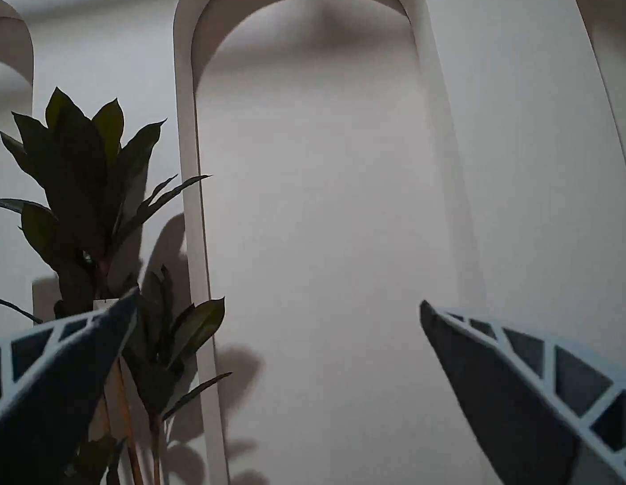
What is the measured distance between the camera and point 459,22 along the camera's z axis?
1.240 m

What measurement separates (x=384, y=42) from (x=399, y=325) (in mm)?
950

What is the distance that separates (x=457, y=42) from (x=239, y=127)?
74.6 cm

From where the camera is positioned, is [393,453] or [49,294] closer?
[49,294]

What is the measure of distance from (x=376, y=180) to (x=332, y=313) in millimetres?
446

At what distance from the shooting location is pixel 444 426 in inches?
52.74

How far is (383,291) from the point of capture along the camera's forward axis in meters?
1.376

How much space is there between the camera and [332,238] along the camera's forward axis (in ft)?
4.572

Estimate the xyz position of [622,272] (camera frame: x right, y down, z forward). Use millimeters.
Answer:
(878, 97, 1183)

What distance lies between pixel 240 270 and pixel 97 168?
583mm

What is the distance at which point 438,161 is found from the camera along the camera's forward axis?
1.389m

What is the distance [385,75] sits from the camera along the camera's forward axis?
4.666ft

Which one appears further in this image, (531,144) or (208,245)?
(208,245)

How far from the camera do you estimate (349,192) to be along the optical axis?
140.0cm

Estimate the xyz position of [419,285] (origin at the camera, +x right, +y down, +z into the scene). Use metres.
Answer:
(0.334, 0.136, 1.372)

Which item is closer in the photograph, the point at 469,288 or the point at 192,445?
the point at 192,445

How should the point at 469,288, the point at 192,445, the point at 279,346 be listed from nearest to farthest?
the point at 192,445
the point at 469,288
the point at 279,346

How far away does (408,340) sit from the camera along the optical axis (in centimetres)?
136.3

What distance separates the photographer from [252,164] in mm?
1417

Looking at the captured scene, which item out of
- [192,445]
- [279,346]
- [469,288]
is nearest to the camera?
[192,445]

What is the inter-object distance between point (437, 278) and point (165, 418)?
883 millimetres

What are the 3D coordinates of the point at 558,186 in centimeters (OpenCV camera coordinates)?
(70.1, -15.0, 120.3)

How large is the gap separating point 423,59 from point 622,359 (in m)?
1.084
